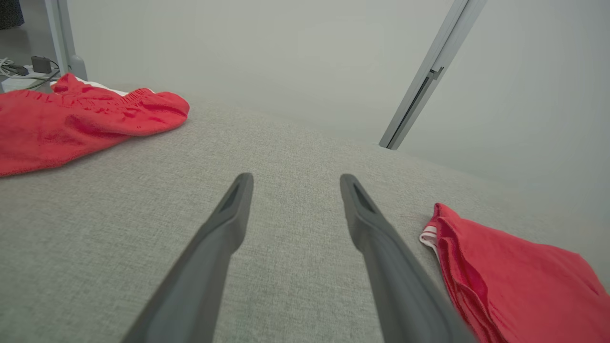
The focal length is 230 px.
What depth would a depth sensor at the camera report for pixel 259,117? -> Estimated at 15.4 inches.
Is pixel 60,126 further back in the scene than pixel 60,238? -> yes
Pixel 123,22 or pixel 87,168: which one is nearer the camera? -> Pixel 87,168, it seems.
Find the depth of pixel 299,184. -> About 10.2 inches.
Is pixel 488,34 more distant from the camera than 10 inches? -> yes
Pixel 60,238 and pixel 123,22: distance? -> Roughly 28.6 inches.
